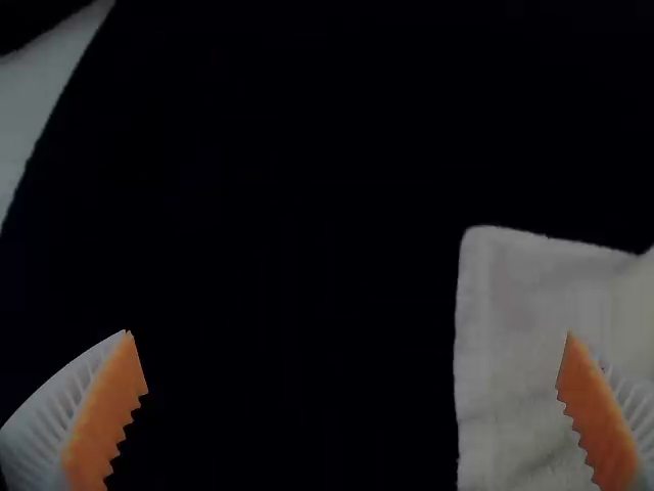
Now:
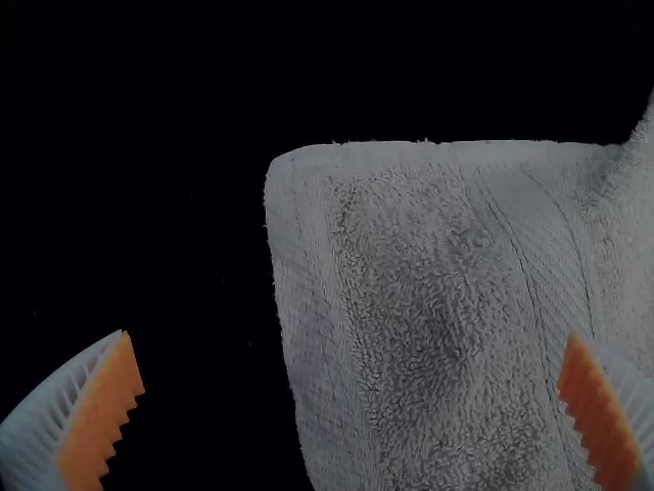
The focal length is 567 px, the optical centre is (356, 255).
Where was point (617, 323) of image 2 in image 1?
[618, 354]
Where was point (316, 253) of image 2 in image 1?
[481, 288]
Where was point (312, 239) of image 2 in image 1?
[480, 282]
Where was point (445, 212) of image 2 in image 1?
[544, 283]
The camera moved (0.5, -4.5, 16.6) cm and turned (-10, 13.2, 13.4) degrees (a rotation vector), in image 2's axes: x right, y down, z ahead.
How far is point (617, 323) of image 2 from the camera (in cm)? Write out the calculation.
Same point in image 1: (618, 354)
Lens distortion: too large to triangulate
Depth by eye ≈ 15.2 cm
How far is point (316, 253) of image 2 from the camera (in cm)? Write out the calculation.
Same point in image 1: (481, 288)
Lens distortion: small
Without the rotation = (481, 288) rotated by (10, -13.2, -13.4) degrees = (342, 175)
Parallax in y = 175 - 253 = -78 px
Pixels from centre = 175 - 255 = -80 px
Depth = (focal length · move down - pixels from centre · move ahead) / parallax = (567 · (-4.5) - (-80) · 16.6) / (-78) = (-2551.5 - (-1328)) / (-78) = -1223.5 / (-78) = 15.7 cm
